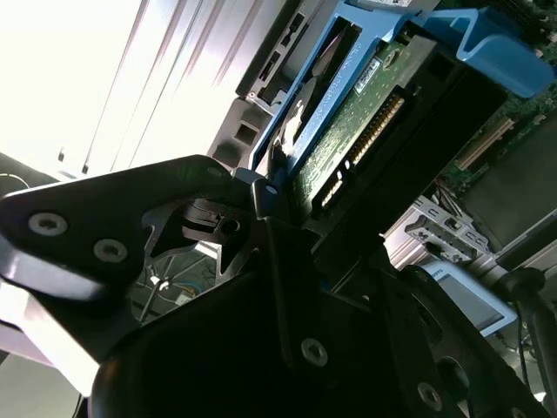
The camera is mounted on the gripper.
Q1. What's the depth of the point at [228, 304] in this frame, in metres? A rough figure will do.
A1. 0.08 m.

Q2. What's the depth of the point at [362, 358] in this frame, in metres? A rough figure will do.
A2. 0.08 m.

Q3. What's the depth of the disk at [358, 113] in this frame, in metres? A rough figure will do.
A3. 0.12 m.

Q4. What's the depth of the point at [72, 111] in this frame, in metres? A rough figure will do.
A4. 0.51 m.

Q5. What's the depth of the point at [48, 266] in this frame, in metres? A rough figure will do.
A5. 0.06 m.

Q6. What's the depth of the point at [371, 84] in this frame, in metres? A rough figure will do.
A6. 0.12 m.

